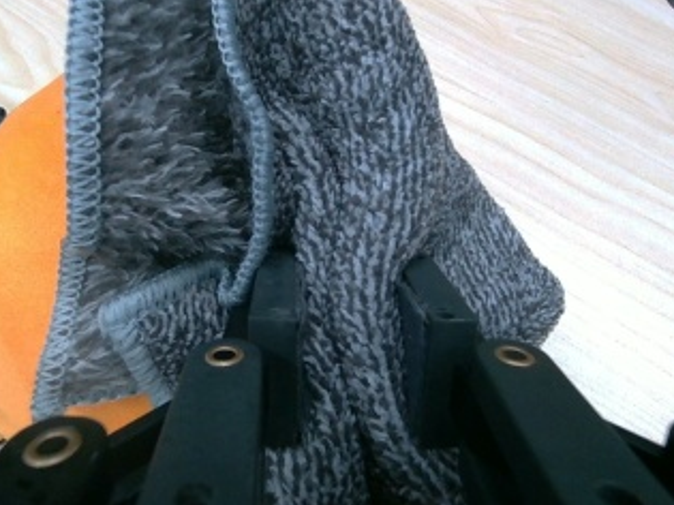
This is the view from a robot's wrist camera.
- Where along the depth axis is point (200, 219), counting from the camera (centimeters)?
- About 8.4 centimeters.
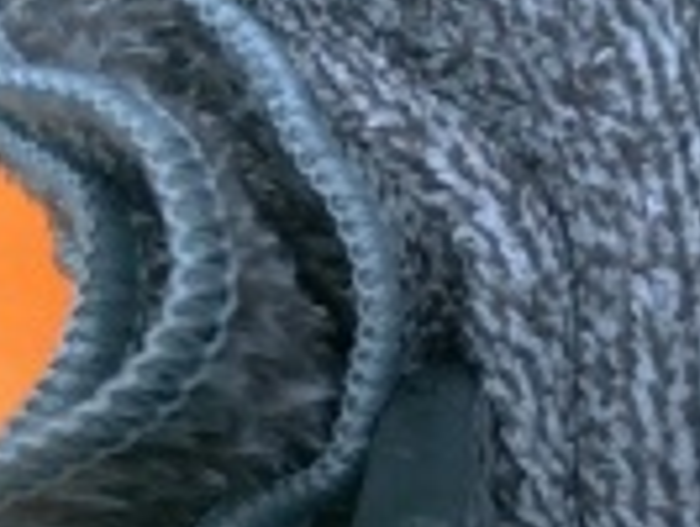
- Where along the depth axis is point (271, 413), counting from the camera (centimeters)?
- About 8.7 centimeters.
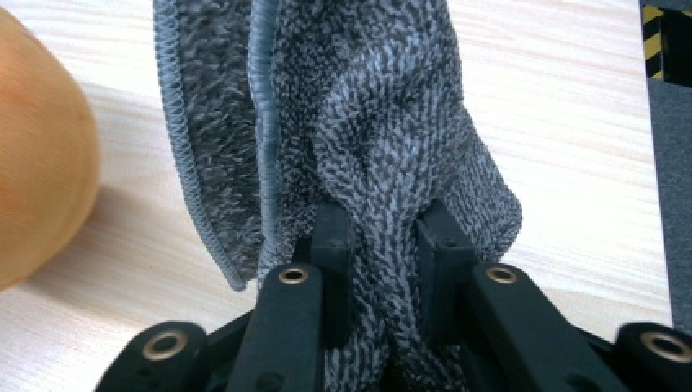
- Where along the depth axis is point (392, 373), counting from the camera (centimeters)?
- About 8.5 centimeters.
